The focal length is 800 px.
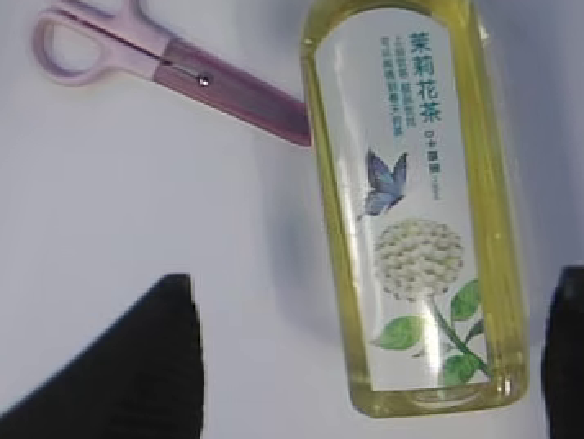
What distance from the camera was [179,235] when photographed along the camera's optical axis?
328 millimetres

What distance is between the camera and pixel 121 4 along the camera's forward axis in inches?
12.56

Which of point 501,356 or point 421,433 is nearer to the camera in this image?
point 501,356

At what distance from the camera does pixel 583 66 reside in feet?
0.95

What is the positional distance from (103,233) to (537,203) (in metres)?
0.17

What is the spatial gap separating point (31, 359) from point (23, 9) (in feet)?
0.46

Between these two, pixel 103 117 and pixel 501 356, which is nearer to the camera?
pixel 501 356

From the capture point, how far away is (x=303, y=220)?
1.041 ft

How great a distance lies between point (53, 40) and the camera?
12.94 inches

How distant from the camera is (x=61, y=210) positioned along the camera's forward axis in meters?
0.34

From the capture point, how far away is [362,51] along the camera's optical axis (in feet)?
0.80

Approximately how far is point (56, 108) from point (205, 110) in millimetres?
61

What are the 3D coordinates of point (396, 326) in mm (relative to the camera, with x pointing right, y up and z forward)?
(32, -33, 252)

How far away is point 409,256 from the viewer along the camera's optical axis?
0.25 m

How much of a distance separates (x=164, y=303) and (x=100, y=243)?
234 mm

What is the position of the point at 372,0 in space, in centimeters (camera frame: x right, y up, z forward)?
(2.5, 6.8, 24.5)

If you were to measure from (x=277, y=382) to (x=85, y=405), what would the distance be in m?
0.24

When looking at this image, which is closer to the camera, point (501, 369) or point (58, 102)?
point (501, 369)

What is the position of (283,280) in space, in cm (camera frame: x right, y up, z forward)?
(-0.3, -2.4, 32.2)

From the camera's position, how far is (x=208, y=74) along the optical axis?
1.031ft

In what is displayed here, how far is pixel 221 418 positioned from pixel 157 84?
13.4 centimetres
